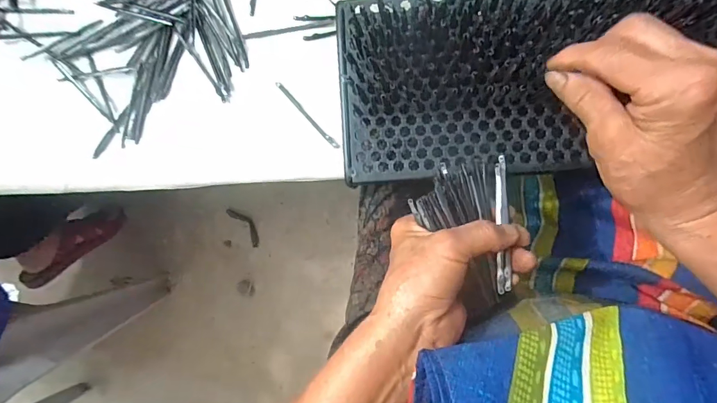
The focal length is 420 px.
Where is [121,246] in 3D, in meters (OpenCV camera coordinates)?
(-0.554, 0.104, 0.972)

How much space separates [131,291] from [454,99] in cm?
81.5

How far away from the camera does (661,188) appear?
0.715 ft

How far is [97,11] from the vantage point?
0.426 m

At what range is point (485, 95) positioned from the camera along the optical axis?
314 mm

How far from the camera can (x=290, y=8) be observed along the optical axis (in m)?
0.403

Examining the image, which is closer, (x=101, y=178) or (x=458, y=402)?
(x=458, y=402)

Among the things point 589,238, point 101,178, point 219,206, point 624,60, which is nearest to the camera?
point 624,60

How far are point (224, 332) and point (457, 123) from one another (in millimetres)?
889

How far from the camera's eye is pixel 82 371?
3.397 feet

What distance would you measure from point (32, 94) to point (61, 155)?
2.61 inches

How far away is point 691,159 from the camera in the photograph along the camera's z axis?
0.679 ft

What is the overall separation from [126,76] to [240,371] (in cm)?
81.6

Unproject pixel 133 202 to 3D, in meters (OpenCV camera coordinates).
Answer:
(-0.514, 0.002, 0.948)

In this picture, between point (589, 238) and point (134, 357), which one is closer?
point (589, 238)

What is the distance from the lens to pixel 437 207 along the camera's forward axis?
285 mm

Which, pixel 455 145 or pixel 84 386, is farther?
pixel 84 386

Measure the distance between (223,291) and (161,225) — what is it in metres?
0.212

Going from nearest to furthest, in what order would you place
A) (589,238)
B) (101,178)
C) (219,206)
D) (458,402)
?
(458,402), (589,238), (101,178), (219,206)

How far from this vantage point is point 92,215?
0.974m

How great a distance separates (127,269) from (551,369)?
3.323 feet

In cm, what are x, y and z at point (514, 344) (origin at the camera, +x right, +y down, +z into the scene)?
(7.3, 6.7, 19.5)

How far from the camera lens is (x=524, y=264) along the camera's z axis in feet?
0.925
